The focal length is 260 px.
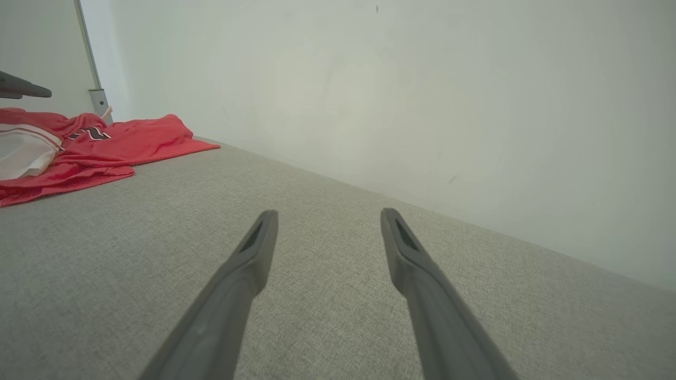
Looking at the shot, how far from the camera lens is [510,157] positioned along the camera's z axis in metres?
0.39

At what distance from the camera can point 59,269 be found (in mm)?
180

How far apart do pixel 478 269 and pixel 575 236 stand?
0.29 meters

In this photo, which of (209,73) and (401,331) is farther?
(209,73)

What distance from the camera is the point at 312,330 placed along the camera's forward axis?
0.510 ft

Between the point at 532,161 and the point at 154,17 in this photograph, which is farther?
the point at 154,17

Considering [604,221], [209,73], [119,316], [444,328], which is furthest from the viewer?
[209,73]

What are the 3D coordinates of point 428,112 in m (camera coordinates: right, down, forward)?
(0.150, -0.164, 0.430)

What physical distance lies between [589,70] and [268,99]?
22.31 inches

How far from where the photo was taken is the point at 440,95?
412 millimetres

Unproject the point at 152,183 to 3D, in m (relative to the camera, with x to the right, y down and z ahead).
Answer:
(-0.220, -0.032, 0.302)

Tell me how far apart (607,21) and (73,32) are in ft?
4.33

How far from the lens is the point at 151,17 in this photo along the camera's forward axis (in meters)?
0.71

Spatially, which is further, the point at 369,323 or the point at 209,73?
the point at 209,73

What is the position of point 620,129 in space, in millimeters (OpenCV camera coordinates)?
(365, -105, 314)

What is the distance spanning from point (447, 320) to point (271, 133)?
0.63 meters

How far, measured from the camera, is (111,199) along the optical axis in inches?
10.39

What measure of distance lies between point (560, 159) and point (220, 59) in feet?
2.40

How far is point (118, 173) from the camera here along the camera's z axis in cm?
31.5

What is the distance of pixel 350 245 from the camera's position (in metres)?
0.23

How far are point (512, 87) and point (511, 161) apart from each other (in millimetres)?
107

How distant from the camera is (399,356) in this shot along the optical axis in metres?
0.14

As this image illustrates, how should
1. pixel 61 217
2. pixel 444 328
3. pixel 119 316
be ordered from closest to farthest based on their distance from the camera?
pixel 444 328 → pixel 119 316 → pixel 61 217
